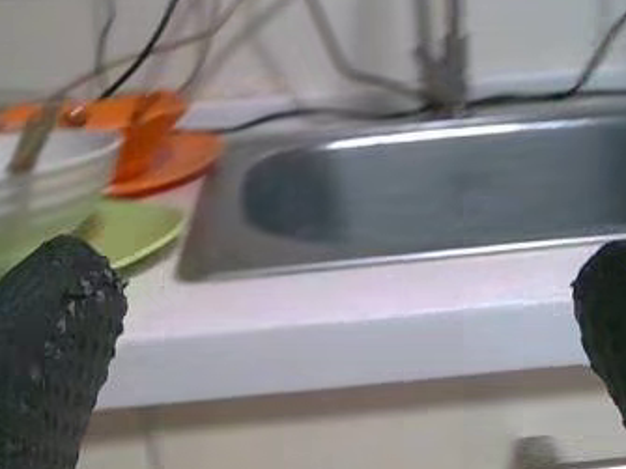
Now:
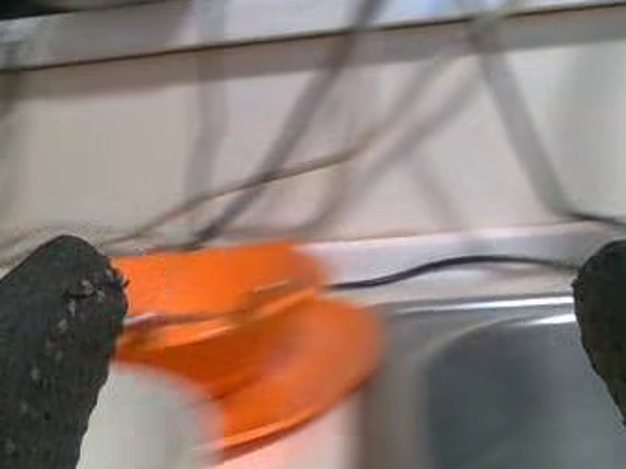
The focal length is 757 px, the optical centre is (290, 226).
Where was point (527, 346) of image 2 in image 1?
[326, 159]
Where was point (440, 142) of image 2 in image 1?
[271, 28]
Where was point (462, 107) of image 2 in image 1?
[286, 3]
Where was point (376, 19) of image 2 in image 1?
out of view
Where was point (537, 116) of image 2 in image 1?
[336, 10]
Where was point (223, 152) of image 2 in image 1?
[117, 34]
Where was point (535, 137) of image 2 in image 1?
[335, 24]
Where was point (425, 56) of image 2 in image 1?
out of view
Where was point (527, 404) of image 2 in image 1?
[321, 196]
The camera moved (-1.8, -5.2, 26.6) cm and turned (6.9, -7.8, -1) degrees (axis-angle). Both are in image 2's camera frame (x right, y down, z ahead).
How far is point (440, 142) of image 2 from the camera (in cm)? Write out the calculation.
In image 1: (271, 28)
Lens distortion: small
Corrected for the turn = (271, 28) rotated by (-6.9, 7.8, 1) degrees = (376, 123)
Shift in x = 376 - 440 = -64 px
Pixels from centre = 376 - 290 = 86 px
Depth = (focal length * move right - pixels from centre * move ahead) / shift = (757 * (-1.8) - 86 * 26.6) / (-64) = (-1362.6 - 2287.6) / (-64) = -3650.2 / (-64) = 57.0 cm
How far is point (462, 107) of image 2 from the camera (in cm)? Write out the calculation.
In image 1: (286, 3)
Lens distortion: small
Corrected for the turn = (286, 3) rotated by (-6.9, 7.8, 1) degrees = (391, 99)
Shift in x = 391 - 462 = -71 px
Pixels from centre = 391 - 290 = 101 px
Depth = (focal length * move right - pixels from centre * move ahead) / shift = (757 * (-1.8) - 101 * 26.6) / (-71) = (-1362.6 - 2686.6) / (-71) = -4049.2 / (-71) = 57.0 cm
